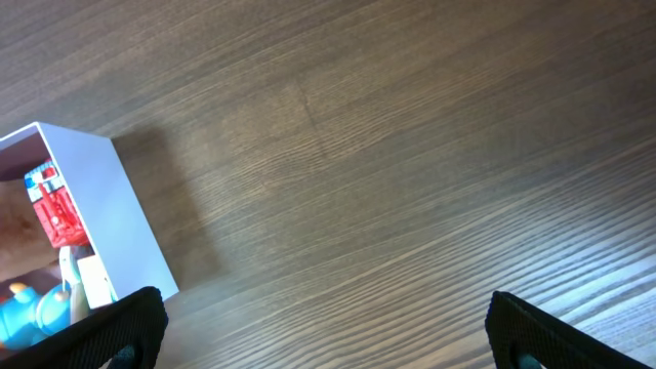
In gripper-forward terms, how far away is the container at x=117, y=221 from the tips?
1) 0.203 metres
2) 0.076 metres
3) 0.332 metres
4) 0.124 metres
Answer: 1
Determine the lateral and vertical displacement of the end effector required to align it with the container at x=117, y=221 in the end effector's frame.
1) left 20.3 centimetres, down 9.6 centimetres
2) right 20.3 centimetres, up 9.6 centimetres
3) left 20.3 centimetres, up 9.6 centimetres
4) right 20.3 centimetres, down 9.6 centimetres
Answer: 1
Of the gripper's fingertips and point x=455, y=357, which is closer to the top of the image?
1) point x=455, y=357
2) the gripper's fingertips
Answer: 2
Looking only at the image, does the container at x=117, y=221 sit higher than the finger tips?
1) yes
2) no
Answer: 1
